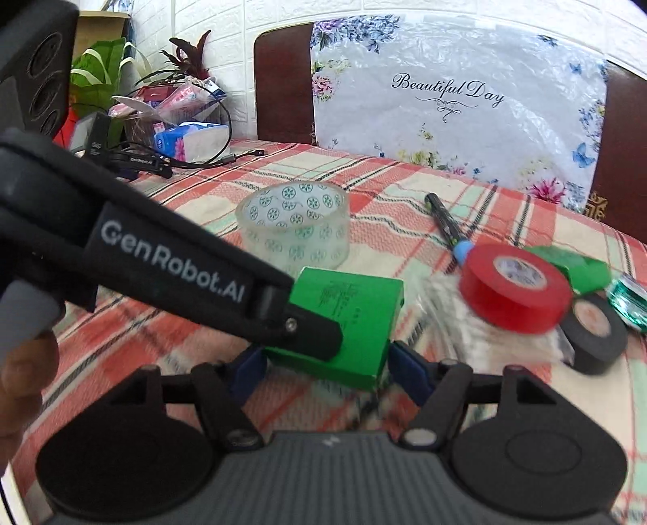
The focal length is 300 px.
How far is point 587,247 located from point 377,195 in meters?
0.247

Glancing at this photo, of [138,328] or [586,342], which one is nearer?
[586,342]

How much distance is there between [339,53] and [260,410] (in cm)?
50.8

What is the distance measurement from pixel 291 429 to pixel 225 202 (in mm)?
268

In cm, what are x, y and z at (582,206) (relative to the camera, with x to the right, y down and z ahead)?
(35.7, -10.1, 30.8)

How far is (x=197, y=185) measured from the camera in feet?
1.210

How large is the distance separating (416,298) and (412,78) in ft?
1.176

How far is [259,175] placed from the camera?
0.380 metres

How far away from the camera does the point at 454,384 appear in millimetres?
78

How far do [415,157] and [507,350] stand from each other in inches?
14.98

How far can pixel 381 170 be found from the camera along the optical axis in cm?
38.0

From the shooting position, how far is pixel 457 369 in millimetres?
87

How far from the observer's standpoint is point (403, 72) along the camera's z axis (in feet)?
1.193

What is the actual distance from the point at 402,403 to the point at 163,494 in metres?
0.119

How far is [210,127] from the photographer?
44.7cm

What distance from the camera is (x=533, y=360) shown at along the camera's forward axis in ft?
0.447

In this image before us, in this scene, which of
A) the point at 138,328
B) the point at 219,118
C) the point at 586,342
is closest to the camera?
the point at 586,342

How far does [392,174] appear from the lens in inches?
14.47

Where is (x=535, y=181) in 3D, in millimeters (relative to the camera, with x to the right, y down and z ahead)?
(290, -136, 339)

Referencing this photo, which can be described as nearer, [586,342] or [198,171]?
[586,342]

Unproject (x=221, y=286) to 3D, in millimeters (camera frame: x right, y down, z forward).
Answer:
(-28, 2, 74)

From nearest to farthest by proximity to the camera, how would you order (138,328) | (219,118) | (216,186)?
(138,328) < (216,186) < (219,118)
